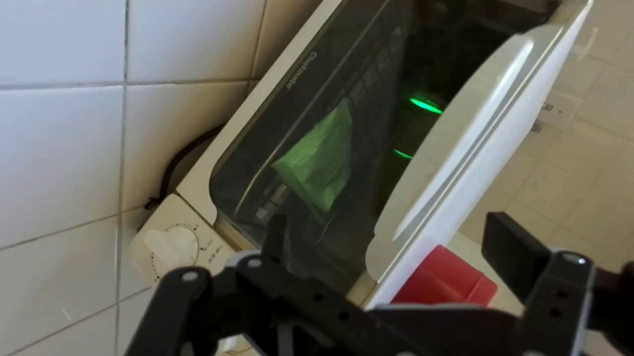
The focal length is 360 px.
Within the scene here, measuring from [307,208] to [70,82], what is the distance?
19.2 centimetres

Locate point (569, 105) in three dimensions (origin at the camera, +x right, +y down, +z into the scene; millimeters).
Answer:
(499, -150, 728)

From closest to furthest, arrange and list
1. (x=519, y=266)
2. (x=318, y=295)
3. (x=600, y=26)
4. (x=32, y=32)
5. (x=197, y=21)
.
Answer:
(x=318, y=295)
(x=519, y=266)
(x=32, y=32)
(x=197, y=21)
(x=600, y=26)

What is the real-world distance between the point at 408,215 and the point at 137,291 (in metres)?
0.29

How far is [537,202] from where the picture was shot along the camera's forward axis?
0.85 metres

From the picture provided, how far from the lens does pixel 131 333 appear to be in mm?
391

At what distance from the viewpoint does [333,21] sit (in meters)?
0.30

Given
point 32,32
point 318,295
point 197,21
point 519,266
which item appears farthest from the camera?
point 197,21

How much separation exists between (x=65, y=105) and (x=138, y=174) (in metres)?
0.08

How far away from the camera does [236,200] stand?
0.29m

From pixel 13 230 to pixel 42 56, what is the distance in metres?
0.12

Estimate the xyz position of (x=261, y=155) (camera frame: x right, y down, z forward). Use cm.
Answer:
(-4.8, -2.0, 29.7)

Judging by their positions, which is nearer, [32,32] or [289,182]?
[32,32]

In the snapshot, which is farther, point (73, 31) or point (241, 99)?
point (241, 99)

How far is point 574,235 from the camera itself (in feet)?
2.70

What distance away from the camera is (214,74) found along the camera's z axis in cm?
29.0

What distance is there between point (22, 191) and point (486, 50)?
350 mm

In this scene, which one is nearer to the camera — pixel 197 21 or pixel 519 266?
pixel 519 266

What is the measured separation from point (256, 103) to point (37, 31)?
145mm

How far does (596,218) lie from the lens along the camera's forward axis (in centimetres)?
78.2

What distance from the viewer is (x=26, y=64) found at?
7.63 inches

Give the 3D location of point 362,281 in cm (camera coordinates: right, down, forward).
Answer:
(2.8, 6.7, 24.1)

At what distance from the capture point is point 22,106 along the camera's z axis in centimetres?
20.3
